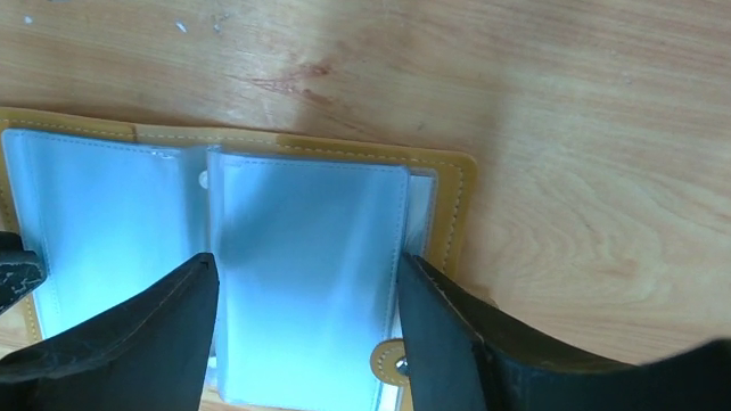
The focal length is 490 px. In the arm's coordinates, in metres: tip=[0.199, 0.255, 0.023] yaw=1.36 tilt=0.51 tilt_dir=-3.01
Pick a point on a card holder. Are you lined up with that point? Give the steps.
Card holder: at (113, 213)
Going straight down, the gripper lands at: (290, 259)
Gap right in the image ≈ -0.059 m
Gap up in the image ≈ 0.012 m
Image right, in the arm's axes = (cos(yaw), sin(yaw)) = (cos(1.36), sin(1.36)) = (0.209, 0.978)
Image up, in the arm's axes = (-sin(yaw), cos(yaw)) = (-0.978, 0.209)
Move = gap right × image right + gap up × image up = -0.059 × (0.209, 0.978) + 0.012 × (-0.978, 0.209) = (-0.024, -0.055) m
Goal = tip + move = (0.199, 0.255) + (-0.024, -0.055) = (0.175, 0.200) m
Distance to move = √((-0.024)² + (-0.055)²) = 0.060 m
Lined up (within 0.02 m)? 0.060 ≥ 0.02, so no
